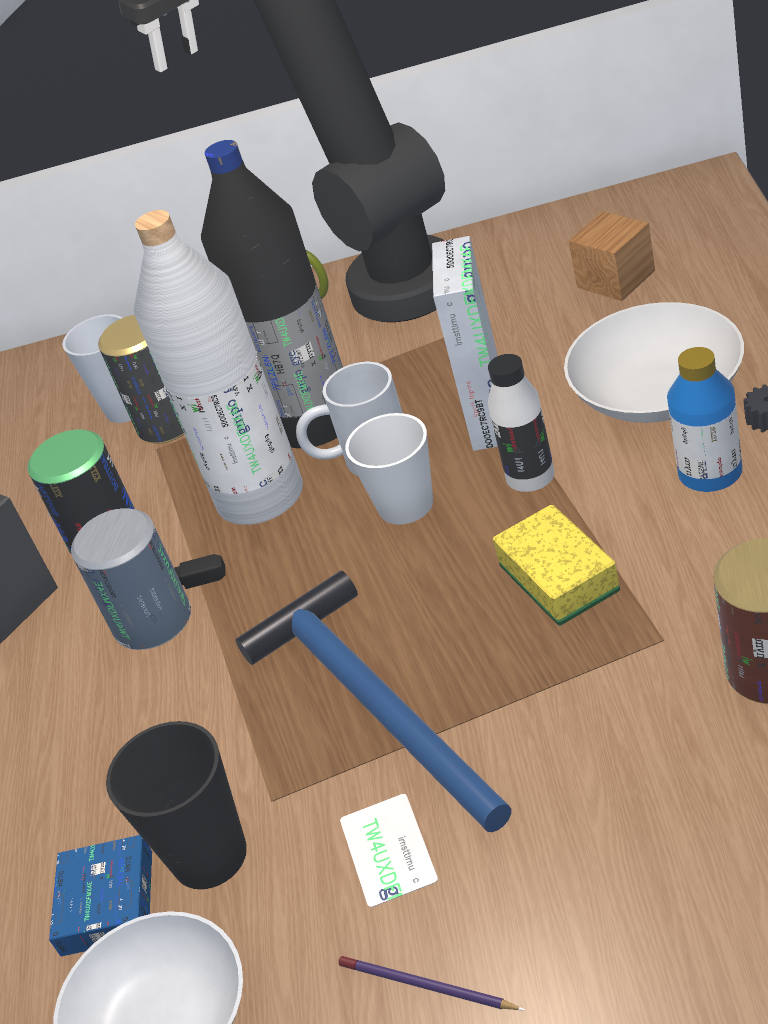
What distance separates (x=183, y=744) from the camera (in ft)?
3.669

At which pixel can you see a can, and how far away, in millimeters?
(76, 480), 1370 millimeters

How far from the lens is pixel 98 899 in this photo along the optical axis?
3.656ft

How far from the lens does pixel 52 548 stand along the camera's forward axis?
1471 millimetres

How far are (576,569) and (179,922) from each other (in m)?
0.420

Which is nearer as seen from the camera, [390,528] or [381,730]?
[381,730]

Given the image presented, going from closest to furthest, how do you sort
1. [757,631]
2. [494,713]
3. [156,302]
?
[757,631]
[494,713]
[156,302]

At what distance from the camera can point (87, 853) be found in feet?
3.769

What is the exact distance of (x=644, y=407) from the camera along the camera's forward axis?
4.628 feet

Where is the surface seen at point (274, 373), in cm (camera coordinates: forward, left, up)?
(143.1, 10.4, 13.2)

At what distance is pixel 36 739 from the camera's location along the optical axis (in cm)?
128.5

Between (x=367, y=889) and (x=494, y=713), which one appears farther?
(x=494, y=713)

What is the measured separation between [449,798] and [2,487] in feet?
2.178

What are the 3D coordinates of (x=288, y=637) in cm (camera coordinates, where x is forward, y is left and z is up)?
(128.6, 8.1, -10.7)

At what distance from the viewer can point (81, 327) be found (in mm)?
1577

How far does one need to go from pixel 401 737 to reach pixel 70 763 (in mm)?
291

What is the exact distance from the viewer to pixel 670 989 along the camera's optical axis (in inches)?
38.66

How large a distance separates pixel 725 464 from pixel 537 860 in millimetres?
406
